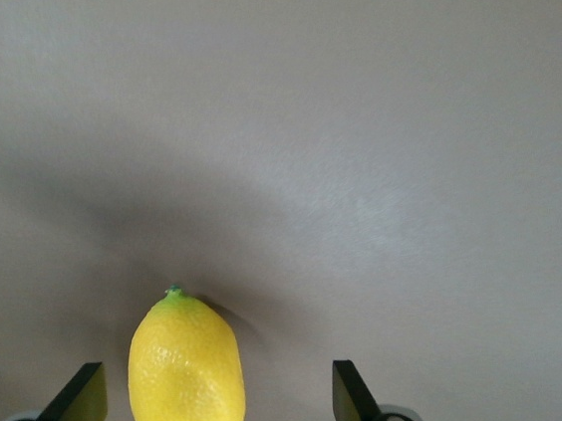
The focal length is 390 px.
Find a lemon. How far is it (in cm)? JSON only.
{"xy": [185, 379], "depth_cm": 18.2}
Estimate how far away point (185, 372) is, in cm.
18.3
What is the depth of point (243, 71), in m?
0.22
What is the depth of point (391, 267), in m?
0.23
